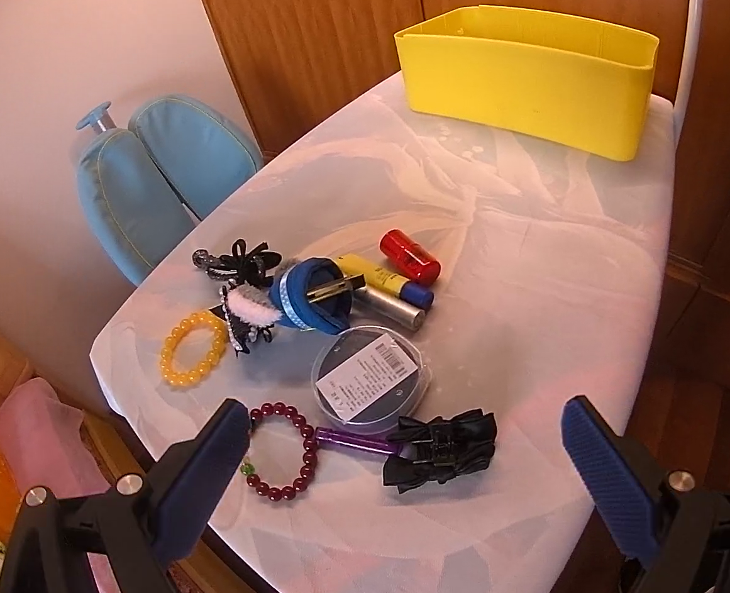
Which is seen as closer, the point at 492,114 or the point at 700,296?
the point at 492,114

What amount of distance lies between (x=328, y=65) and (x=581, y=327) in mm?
906

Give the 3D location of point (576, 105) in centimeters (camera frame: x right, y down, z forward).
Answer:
(22.8, -21.4, 34.1)

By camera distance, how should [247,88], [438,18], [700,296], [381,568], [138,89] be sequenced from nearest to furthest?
[381,568], [438,18], [700,296], [138,89], [247,88]

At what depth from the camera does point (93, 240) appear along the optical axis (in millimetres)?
929

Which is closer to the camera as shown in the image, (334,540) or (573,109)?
(334,540)

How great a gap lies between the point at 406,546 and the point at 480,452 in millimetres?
74

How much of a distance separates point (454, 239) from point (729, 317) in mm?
839

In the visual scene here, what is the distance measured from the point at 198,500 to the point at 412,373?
181 millimetres

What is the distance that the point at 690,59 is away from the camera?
32.9 cm

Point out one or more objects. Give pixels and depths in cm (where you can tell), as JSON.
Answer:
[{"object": "dark red bracelet", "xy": [283, 453]}, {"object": "blue pouch", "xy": [300, 282], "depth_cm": 26.0}, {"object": "black bow", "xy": [444, 449], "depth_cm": 20.6}, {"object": "silver tube", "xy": [397, 314], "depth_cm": 28.7}, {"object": "black clip", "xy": [239, 261], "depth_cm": 33.8}, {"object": "purple stick", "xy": [356, 441], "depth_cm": 23.7}]

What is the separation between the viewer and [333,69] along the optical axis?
86.2 cm

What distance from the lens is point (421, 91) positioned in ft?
1.552

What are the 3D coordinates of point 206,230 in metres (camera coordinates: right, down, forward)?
(-0.197, -0.080, 0.444)

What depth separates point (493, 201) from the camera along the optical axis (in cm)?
35.7

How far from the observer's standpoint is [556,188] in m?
0.351

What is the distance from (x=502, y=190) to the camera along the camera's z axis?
1.199ft

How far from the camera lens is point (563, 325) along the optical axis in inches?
10.17
